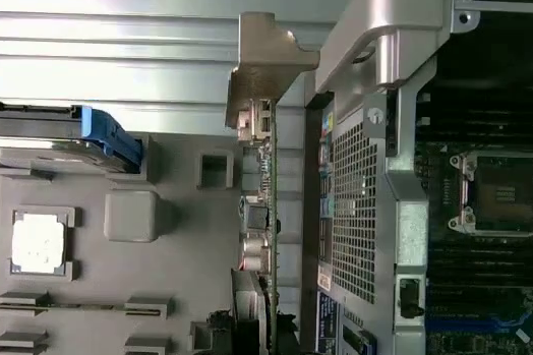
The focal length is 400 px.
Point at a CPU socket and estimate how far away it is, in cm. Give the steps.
Location: (508, 186)
Edge pixels: (502, 235), (503, 152)
Size in the image = √((503 - 502)² + (235 - 152)²) = 83 px
Physical size ≈ 7.5 cm
Depth = focal length × physical size / size in the image = 400 × 7.5 / 83 = 36.1 cm
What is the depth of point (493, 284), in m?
0.35
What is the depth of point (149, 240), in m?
0.22
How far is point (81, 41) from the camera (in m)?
0.37
